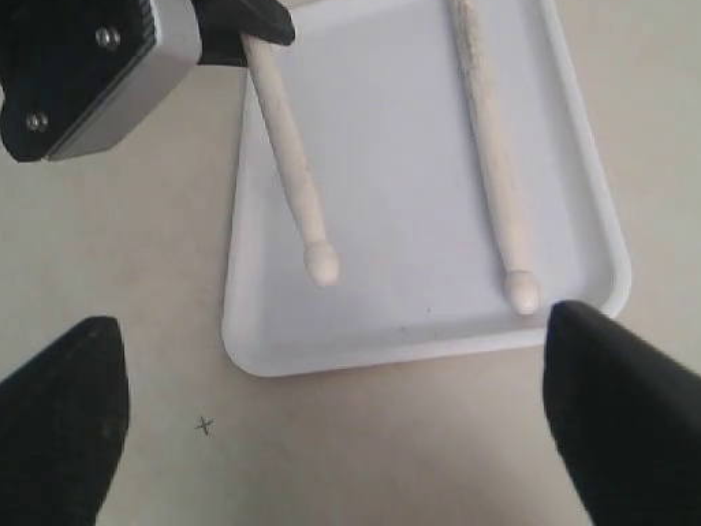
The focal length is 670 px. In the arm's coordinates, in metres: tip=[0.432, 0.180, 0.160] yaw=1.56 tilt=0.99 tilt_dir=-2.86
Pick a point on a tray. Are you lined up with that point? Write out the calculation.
Tray: at (407, 306)
Where the gripper would land if lowered vertically: (510, 503)
Error right in the picture: about -0.037 m
Error up in the picture: about 0.087 m
Picture right, in the arm's axes = (cos(yaw), sin(yaw)) = (cos(1.56), sin(1.56)) = (0.011, 1.000)
Picture up, in the arm's axes = (-sin(yaw), cos(yaw)) = (-1.000, 0.011)
Move = error right * picture right + error up * picture up = -0.037 * (0.011, 1.000) + 0.087 * (-1.000, 0.011) = (-0.087, -0.036) m
New position = tip + move = (0.432, 0.180) + (-0.087, -0.036) = (0.345, 0.144) m
Distance to move = sqrt((-0.087)^2 + (-0.036)^2) = 0.094 m
Lined up (within 0.02 m)? 0.094 >= 0.02, so no
